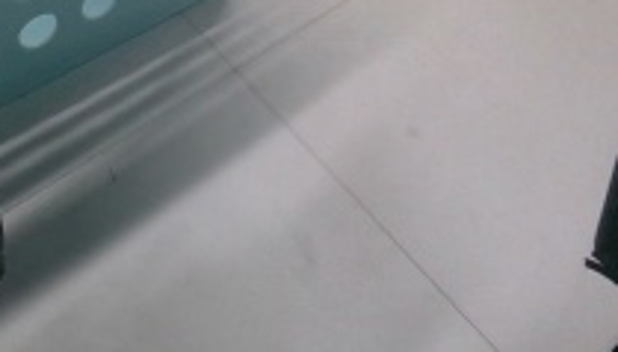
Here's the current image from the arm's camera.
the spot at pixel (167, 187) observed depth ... 14.5 cm
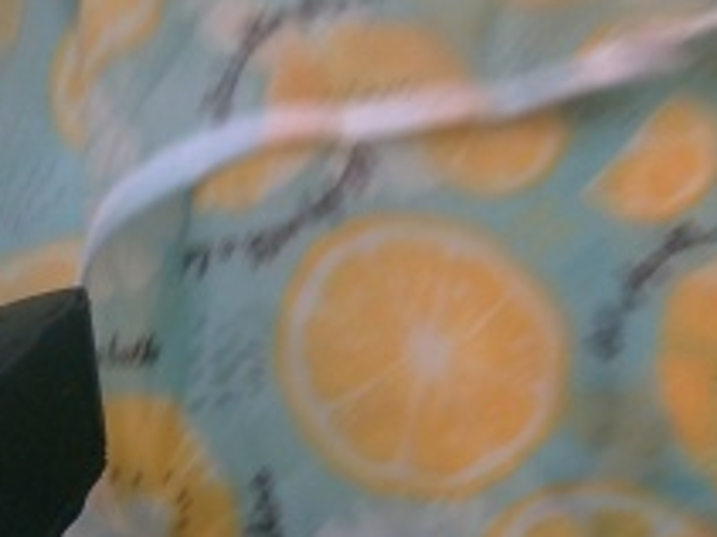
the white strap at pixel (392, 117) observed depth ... 14.9 cm
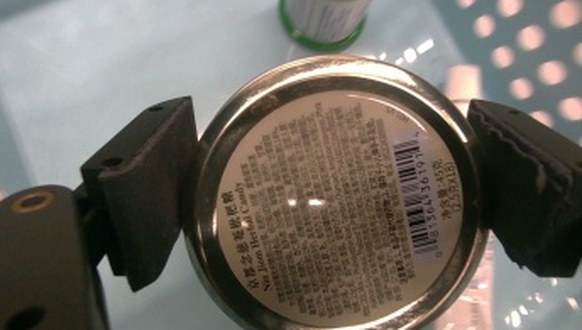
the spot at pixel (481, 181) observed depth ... 7.4 cm
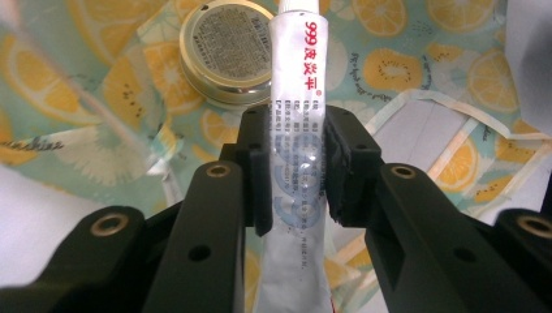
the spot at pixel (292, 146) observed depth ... 8.6 cm
